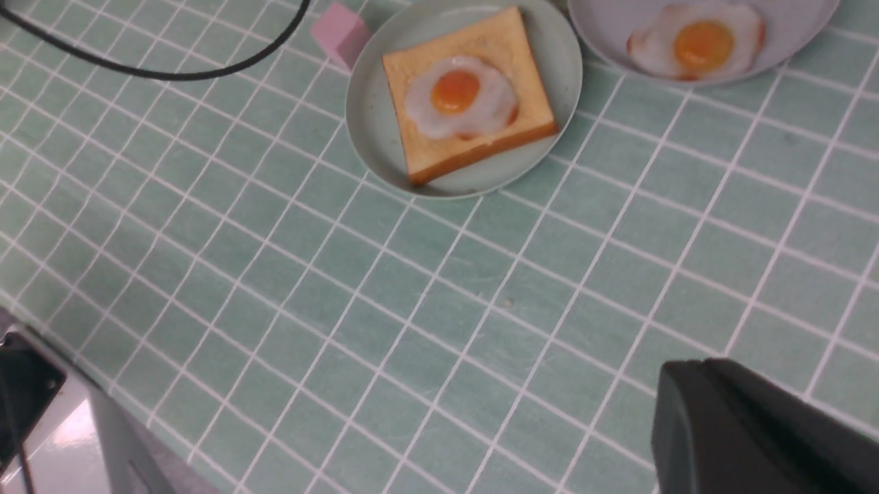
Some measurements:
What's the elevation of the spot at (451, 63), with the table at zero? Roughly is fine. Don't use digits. Three centimetres
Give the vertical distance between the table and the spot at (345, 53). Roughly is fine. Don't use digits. Three centimetres
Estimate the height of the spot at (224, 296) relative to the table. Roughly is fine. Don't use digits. Zero centimetres
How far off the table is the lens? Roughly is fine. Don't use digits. Forty-one centimetres
